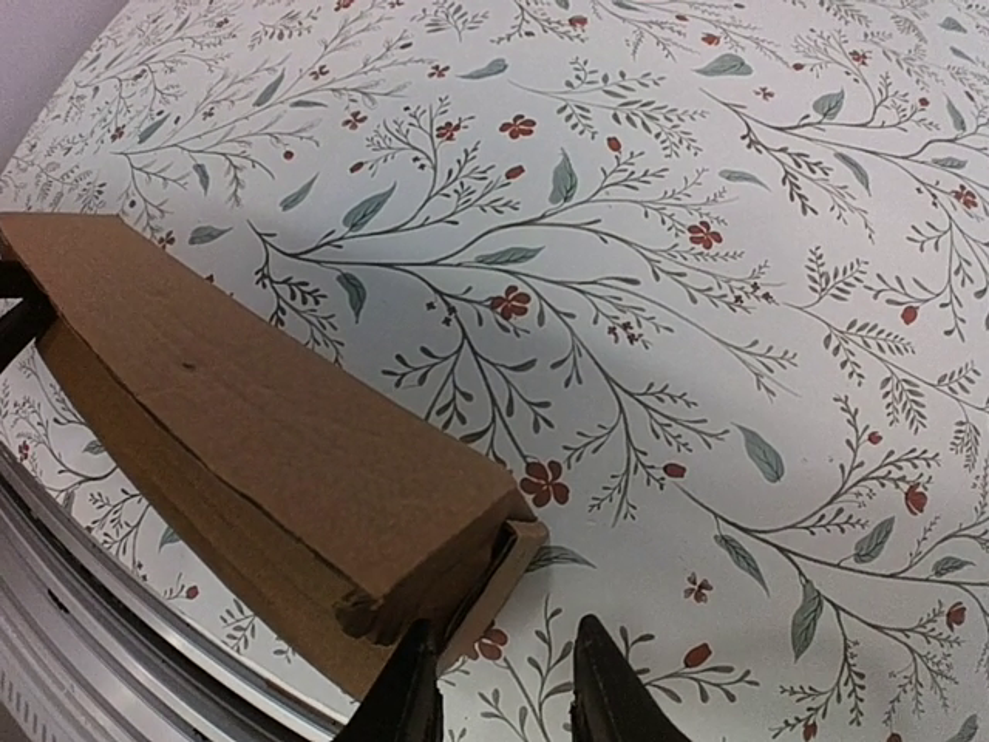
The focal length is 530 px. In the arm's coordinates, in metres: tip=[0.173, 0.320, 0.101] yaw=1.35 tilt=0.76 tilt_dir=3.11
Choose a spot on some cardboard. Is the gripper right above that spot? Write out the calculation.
Cardboard: at (356, 524)
Going straight down, the gripper lands at: (548, 590)
Error right in the image ≈ -0.017 m
Error up in the image ≈ 0.023 m
Image right, in the arm's axes = (cos(yaw), sin(yaw)) = (cos(1.35), sin(1.35)) = (0.219, 0.976)
Image up, in the arm's axes = (-sin(yaw), cos(yaw)) = (-0.976, 0.219)
Move = error right × image right + error up × image up = -0.017 × (0.219, 0.976) + 0.023 × (-0.976, 0.219) = (-0.026, -0.012) m
New position = tip + move = (0.173, 0.320) + (-0.026, -0.012) = (0.147, 0.308) m
Length of the move = √((-0.026)² + (-0.012)²) = 0.029 m
Lined up (within 0.02 m)? 0.029 ≥ 0.02, so no
